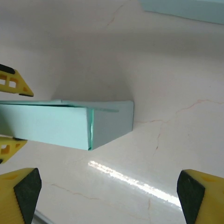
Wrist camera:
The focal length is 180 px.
Does the folded pale-green paper box at column 64, row 126 appear on the left or right relative to the tool tip?
Looks like left.
Where along the depth axis is the folded pale-green paper box at column 64, row 126, counting from the camera? Roughly is fine.
Maybe 17 cm.
